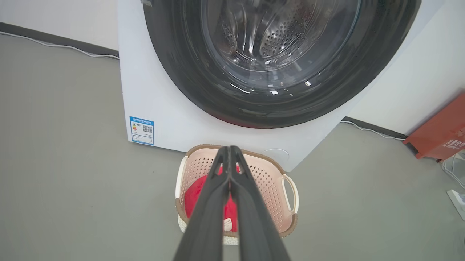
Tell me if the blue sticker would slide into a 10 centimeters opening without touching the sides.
Yes
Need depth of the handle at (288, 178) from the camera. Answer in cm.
48.1 centimeters
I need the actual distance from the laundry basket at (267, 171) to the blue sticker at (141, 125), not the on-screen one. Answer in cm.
41.3 centimeters
